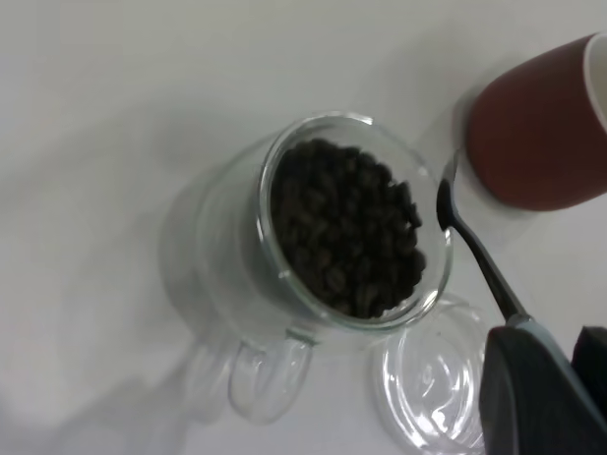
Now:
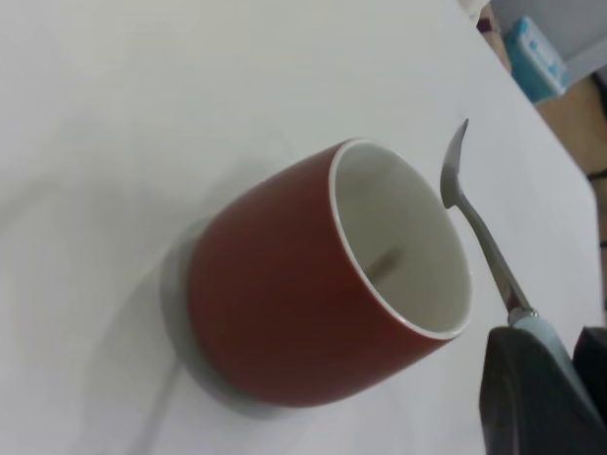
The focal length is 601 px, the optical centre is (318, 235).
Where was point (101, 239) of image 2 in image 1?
[425, 87]
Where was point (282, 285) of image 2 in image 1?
[542, 117]
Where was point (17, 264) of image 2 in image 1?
[385, 90]
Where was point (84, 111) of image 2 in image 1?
[423, 7]
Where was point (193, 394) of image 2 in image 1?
[463, 190]
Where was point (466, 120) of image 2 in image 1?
out of view
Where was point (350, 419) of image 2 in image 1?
[559, 244]
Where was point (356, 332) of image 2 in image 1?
[586, 150]
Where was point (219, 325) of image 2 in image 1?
[491, 146]
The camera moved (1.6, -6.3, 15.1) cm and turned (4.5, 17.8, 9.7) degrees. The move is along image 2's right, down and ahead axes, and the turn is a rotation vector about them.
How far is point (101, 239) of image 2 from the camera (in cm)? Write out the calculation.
Same point in image 1: (425, 87)
Lens distortion: small
With the camera's turn undone = (425, 87) rotated by (-4.5, -17.8, -9.7) degrees = (215, 137)
Disparity in x = 215 - 101 = 114 px
Pixels from centre = 215 - 318 = -103 px
Depth = (focal length * move right - pixels from centre * move ahead) / disparity = (601 * 1.6 - (-103) * 15.1) / 114 = (961.6 - (-1555.3)) / 114 = 2516.9 / 114 = 22.1 cm
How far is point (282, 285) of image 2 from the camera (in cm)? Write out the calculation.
Same point in image 1: (542, 117)
Lens distortion: small
With the camera's turn undone = (542, 117) rotated by (-4.5, -17.8, -9.7) degrees = (328, 153)
Disparity in y = 153 - 285 = -132 px
Pixels from centre = 153 - 235 = -82 px
Depth = (focal length * move down - pixels from centre * move ahead) / disparity = (601 * (-6.3) - (-82) * 15.1) / (-132) = (-3786.3 - (-1238.2)) / (-132) = -2548.1 / (-132) = 19.3 cm
